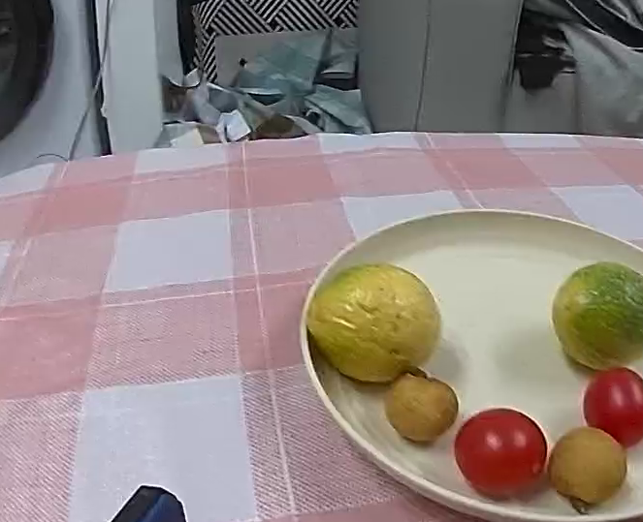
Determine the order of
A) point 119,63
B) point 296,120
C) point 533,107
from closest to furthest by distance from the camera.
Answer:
point 533,107
point 119,63
point 296,120

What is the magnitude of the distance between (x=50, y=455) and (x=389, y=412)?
0.453 ft

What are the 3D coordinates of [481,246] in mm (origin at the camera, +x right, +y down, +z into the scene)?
(86, -9, 314)

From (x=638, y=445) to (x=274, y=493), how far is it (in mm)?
144

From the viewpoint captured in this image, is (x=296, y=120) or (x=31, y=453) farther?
(x=296, y=120)

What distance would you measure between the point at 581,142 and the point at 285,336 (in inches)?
13.68

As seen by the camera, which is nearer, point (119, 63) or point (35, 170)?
point (35, 170)

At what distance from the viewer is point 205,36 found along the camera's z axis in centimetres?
163.3

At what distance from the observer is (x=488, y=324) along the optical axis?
0.270m

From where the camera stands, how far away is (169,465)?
0.213m

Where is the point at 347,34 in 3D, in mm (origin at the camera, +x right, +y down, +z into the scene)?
(58, -679, 1699)

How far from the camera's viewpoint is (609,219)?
0.369 metres

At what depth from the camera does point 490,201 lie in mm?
385

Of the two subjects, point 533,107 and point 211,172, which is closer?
point 211,172

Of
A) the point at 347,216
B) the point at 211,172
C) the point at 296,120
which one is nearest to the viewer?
the point at 347,216

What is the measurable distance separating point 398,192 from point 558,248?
0.405 feet

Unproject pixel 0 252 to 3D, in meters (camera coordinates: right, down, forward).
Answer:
(-0.208, -0.010, 0.344)

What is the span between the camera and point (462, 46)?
1.025 metres

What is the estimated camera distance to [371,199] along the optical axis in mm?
384

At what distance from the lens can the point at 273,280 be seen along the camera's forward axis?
311 millimetres

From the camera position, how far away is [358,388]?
235 millimetres

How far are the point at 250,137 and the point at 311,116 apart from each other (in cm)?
24.4

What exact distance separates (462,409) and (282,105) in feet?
4.499
